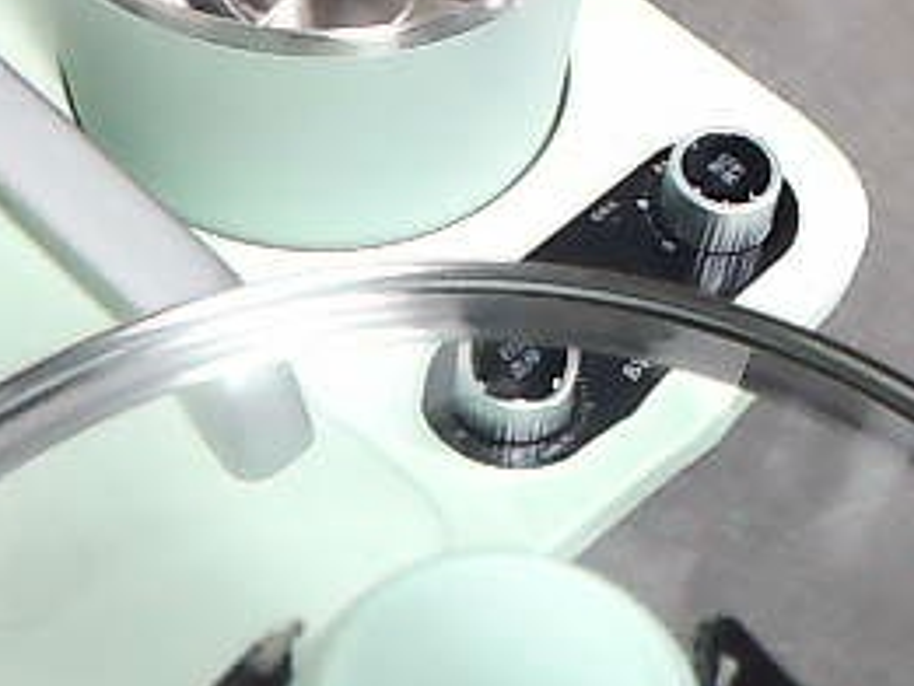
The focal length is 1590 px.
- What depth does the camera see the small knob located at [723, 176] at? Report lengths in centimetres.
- 45.1 centimetres.
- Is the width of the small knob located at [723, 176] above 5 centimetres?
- no
